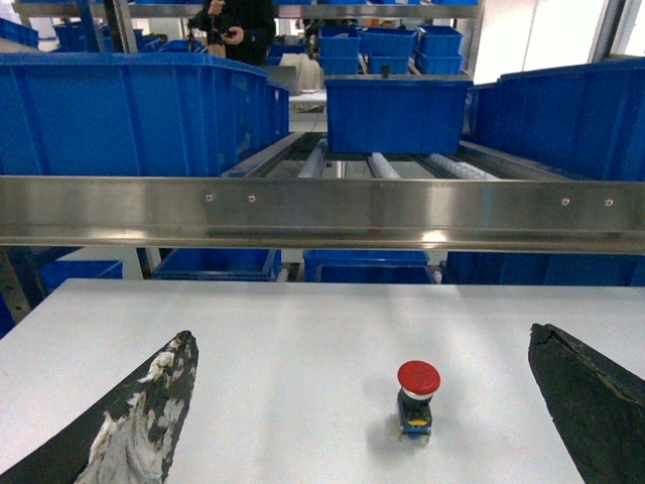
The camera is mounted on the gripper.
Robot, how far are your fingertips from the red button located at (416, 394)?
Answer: 284 millimetres
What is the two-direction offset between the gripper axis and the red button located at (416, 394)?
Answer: right 67 millimetres, down 220 millimetres
